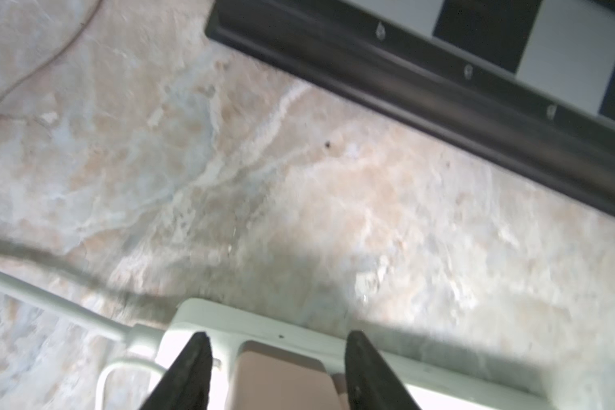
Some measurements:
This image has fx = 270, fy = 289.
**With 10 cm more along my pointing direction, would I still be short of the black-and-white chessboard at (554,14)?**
No.

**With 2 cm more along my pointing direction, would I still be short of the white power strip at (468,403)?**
No.

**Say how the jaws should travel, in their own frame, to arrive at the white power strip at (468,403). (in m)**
0.091 to the right, 0.053 down, 0.010 forward

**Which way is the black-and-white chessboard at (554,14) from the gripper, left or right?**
right

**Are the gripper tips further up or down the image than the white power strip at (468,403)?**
Up.

